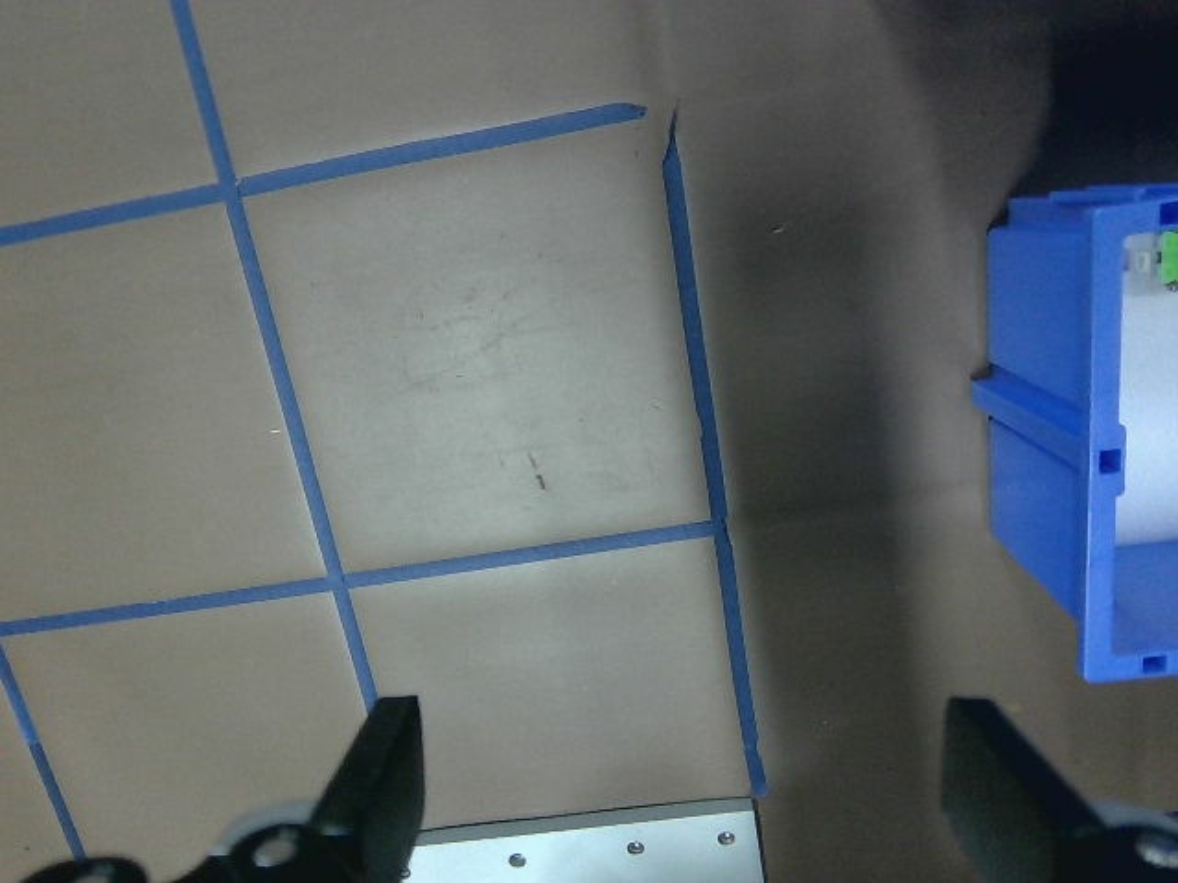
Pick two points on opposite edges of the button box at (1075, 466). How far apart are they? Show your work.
True size ≈ 19.3 cm
Opposite edges: (1075, 190), (1075, 617)
Apparent size = 617 − 190 = 427 px
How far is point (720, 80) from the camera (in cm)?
44.1
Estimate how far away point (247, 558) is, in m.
0.535
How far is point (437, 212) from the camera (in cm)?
46.9
